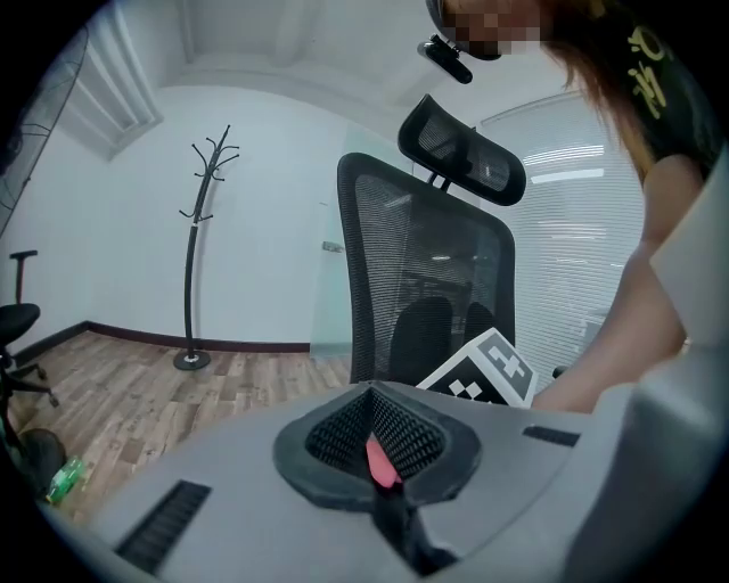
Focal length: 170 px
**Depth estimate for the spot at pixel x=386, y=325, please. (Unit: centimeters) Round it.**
24 cm

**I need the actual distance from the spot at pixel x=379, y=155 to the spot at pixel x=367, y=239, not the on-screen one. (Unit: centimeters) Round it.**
197 cm

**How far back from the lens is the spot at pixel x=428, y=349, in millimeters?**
270 mm

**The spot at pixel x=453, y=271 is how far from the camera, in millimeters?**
330 mm

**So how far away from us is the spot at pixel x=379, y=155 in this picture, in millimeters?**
1591 mm

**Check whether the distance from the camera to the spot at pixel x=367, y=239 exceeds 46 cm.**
no

